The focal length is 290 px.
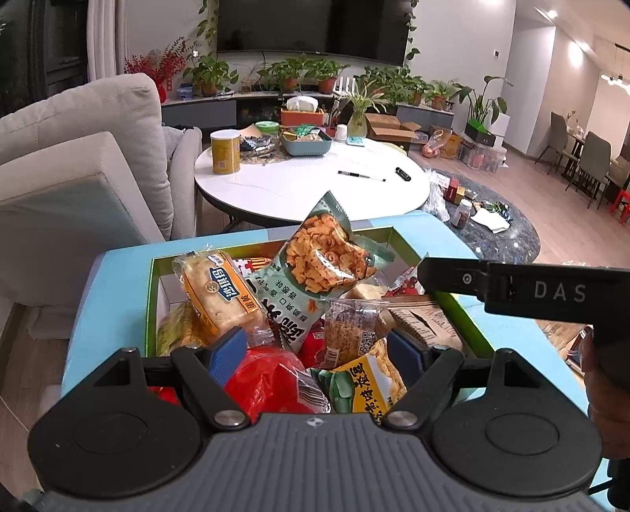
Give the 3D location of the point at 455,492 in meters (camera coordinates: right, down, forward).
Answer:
(0.025, 0.040, 0.035)

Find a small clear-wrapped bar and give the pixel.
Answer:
(349,327)

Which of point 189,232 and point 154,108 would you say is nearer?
point 154,108

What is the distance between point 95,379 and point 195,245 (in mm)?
341

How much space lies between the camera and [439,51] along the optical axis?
207.1 cm

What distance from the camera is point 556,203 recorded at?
87.08 inches

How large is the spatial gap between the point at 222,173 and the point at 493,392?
2.771ft

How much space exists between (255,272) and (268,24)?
2312 mm

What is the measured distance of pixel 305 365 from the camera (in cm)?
23.6

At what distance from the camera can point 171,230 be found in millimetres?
622

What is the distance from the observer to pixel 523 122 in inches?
116.00

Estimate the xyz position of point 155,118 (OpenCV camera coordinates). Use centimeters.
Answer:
(-25.3, -23.0, 38.0)

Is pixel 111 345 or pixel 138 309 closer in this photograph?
pixel 111 345

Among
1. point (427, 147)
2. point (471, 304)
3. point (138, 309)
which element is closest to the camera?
point (138, 309)

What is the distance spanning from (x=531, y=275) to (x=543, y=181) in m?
3.839

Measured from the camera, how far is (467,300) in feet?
1.148

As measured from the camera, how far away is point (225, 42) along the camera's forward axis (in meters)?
1.682

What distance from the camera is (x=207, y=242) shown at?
394 mm
